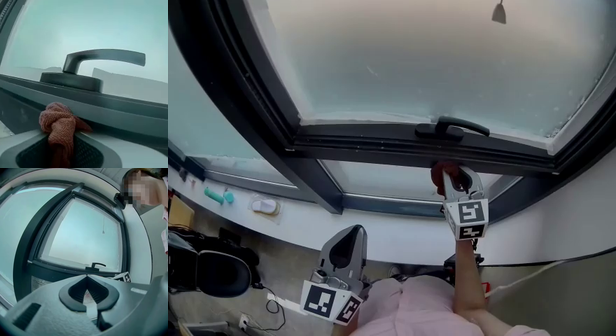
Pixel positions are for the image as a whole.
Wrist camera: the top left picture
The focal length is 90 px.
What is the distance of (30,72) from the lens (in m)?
0.233

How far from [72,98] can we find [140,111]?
3.01 inches

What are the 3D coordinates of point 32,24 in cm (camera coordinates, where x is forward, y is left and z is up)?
(28.5, 18.5, 22.9)

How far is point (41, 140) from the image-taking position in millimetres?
67

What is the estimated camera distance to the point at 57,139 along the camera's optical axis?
75 millimetres

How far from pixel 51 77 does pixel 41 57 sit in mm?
107

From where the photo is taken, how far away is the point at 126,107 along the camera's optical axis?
0.097m

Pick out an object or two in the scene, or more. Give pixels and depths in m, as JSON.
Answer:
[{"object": "black handle", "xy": [113, 55], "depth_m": 0.131}, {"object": "reddish-brown cloth", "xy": [57, 131], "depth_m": 0.080}]

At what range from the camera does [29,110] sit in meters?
0.129

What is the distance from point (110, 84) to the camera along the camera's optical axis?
16.7cm

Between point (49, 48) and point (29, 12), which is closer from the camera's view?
point (49, 48)

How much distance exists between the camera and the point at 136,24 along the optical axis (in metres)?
0.169

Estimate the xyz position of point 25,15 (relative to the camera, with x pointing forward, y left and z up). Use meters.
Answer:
(0.326, 0.257, 0.326)

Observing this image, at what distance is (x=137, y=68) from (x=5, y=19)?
544 mm

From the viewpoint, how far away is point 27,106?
0.132 meters

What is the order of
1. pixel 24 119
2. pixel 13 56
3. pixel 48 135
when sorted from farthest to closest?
1. pixel 13 56
2. pixel 24 119
3. pixel 48 135

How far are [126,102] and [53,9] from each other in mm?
347

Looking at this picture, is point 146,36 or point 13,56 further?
point 13,56
